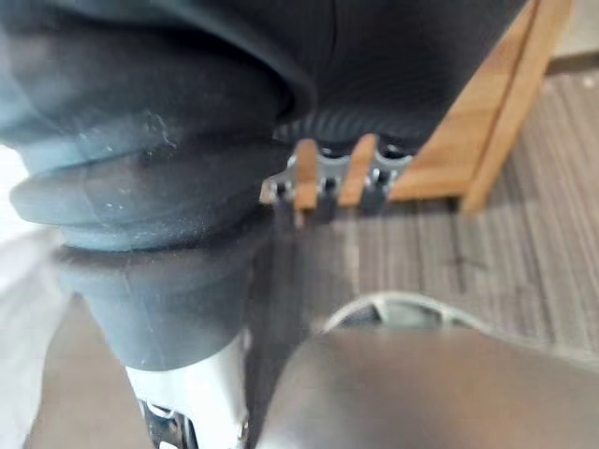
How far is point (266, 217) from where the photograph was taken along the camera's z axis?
65 mm

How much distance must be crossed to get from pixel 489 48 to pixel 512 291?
1.906ft

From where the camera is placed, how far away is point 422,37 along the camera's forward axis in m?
0.060

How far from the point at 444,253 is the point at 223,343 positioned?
586mm

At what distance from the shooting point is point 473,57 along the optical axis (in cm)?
6.8

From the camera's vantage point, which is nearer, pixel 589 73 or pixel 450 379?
pixel 450 379

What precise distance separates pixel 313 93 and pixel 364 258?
555 millimetres

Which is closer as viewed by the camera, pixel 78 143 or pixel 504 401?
pixel 78 143

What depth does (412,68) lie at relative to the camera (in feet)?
0.224

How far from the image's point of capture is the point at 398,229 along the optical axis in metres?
0.599

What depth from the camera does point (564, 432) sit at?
0.068 m

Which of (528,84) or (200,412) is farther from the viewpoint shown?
(528,84)

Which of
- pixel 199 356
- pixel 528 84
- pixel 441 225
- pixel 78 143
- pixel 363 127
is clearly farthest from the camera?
pixel 441 225

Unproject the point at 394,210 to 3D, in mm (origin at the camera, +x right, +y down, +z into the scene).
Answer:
(224, -57, 618)

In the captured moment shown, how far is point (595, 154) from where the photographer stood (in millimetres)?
555

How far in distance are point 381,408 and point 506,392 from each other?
3.0 cm

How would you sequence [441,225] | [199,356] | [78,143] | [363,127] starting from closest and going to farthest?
1. [78,143]
2. [199,356]
3. [363,127]
4. [441,225]

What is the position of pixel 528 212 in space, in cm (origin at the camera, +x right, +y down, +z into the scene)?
(46.1, -4.6, 55.0)

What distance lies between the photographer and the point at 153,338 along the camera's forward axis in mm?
59

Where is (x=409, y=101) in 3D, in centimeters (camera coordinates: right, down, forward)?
(3.2, -3.7, 7.8)

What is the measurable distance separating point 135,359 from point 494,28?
0.361ft

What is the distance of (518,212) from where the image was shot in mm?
554
